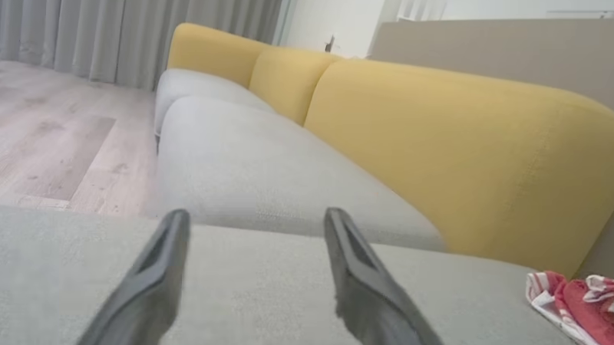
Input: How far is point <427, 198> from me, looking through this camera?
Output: 95.5 cm
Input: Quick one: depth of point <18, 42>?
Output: 289.8 cm
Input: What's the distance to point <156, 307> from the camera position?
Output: 7.2 cm
